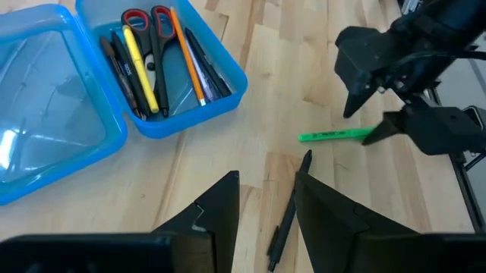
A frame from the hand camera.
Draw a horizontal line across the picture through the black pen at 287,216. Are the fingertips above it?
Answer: yes
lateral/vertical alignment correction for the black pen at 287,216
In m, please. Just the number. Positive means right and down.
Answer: (0.034, 0.111)
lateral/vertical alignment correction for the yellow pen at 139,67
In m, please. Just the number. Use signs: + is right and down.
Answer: (-0.141, -0.035)
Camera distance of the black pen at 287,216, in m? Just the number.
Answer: 0.260
